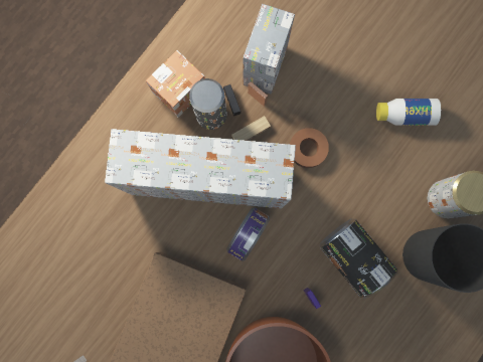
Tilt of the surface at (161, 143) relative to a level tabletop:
0 degrees
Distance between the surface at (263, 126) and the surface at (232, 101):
2.6 inches
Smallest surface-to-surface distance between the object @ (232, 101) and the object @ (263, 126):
1.0 inches
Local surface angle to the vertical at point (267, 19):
90 degrees
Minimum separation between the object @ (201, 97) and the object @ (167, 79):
0.5 inches
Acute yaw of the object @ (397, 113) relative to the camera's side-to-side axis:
1 degree
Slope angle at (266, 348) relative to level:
0 degrees
